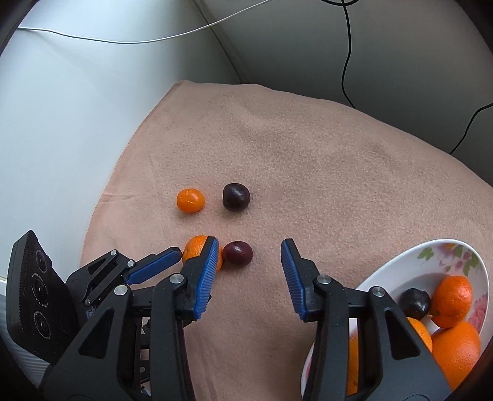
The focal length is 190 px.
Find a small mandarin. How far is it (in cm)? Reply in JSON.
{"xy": [190, 200], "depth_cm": 17.5}
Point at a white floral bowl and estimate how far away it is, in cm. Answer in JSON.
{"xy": [400, 256], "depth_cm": 8.6}
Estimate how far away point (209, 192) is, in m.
0.19
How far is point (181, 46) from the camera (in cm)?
25.7
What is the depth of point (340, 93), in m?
0.28
